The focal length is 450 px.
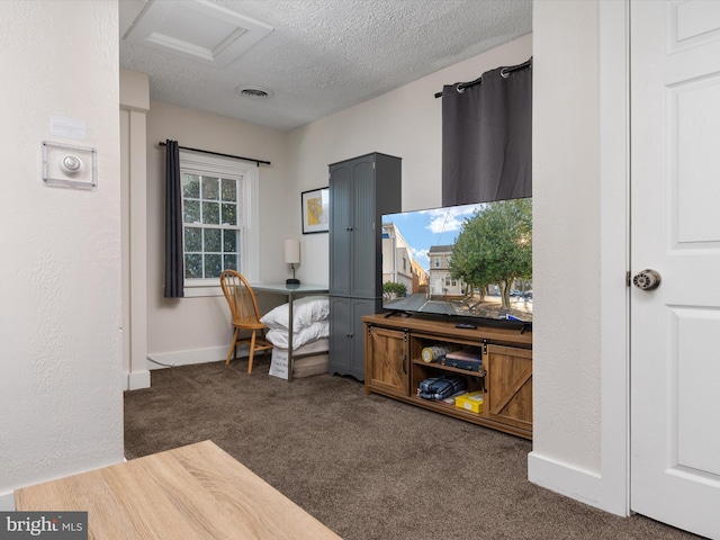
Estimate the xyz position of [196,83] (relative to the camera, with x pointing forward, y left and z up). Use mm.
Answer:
(3889, 1417, 1612)

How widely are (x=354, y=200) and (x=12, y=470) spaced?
279cm

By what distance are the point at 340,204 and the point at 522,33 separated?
6.13 feet

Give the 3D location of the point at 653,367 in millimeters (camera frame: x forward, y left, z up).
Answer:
(1670, -1090, -362)

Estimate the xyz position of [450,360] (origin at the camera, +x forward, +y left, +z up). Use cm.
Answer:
(288, -58, -58)

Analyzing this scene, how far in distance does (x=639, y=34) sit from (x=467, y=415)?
2.08 metres

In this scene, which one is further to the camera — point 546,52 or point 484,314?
point 484,314

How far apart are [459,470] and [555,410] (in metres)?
0.54

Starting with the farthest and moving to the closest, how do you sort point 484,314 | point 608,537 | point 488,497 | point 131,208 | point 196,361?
point 196,361, point 131,208, point 484,314, point 488,497, point 608,537

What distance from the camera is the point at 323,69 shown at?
359 centimetres

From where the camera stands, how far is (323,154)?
4.79 meters

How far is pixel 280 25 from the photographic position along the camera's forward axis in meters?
2.94

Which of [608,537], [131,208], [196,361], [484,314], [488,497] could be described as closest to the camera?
[608,537]

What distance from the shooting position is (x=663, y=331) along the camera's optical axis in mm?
1646

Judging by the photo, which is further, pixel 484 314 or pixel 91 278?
pixel 484 314

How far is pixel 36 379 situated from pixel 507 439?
2.29 metres

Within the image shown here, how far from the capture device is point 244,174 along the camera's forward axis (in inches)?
196

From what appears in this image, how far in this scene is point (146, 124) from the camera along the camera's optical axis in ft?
14.0

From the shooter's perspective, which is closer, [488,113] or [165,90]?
[488,113]

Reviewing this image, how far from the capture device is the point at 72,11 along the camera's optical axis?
6.14 feet

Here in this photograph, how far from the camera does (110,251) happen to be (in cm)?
198

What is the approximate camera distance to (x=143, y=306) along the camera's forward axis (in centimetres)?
376

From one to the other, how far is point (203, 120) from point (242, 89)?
0.83 m
